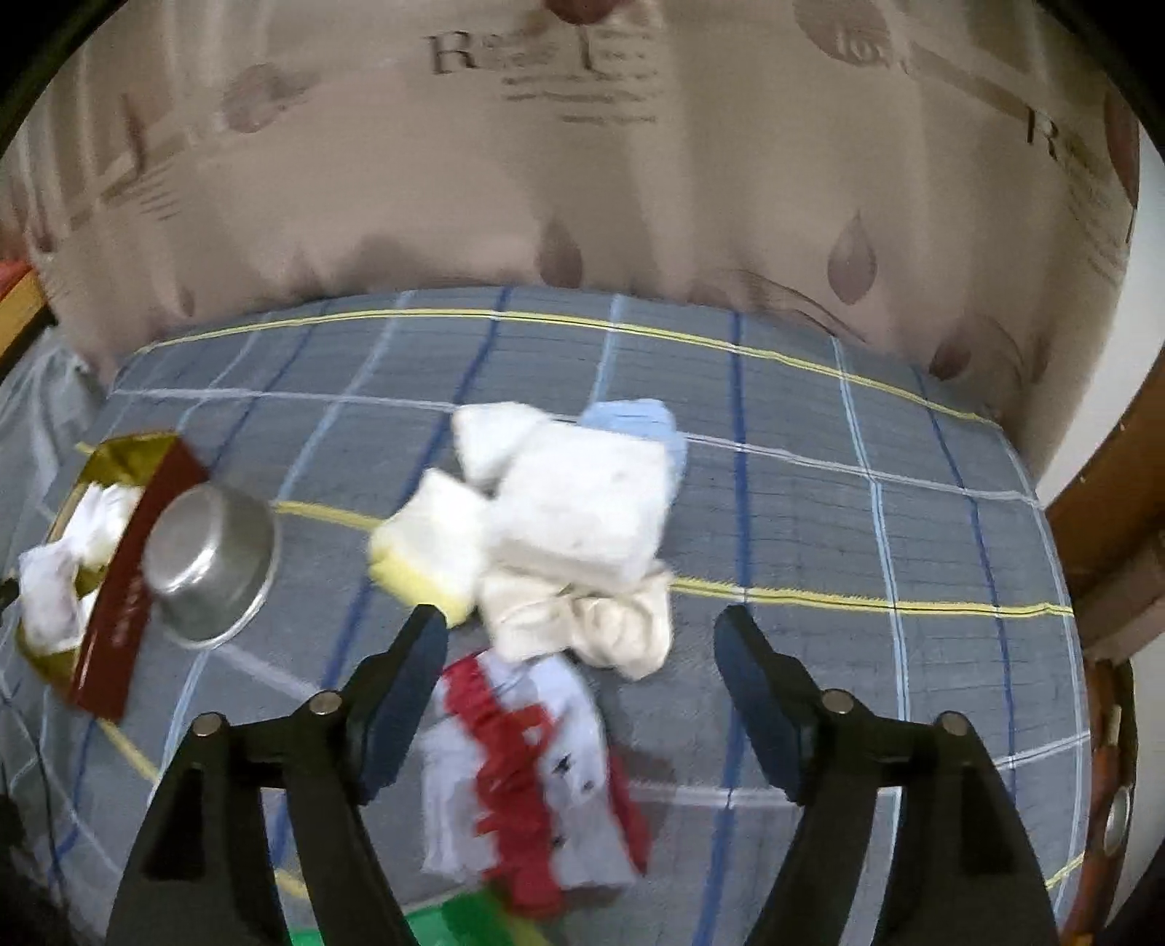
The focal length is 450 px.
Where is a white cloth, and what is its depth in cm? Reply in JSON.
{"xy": [531, 615], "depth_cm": 17.8}
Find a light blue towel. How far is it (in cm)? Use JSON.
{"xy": [645, 418], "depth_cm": 25.9}
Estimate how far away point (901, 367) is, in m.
0.353
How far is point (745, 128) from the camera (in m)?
0.237
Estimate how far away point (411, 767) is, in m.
0.171
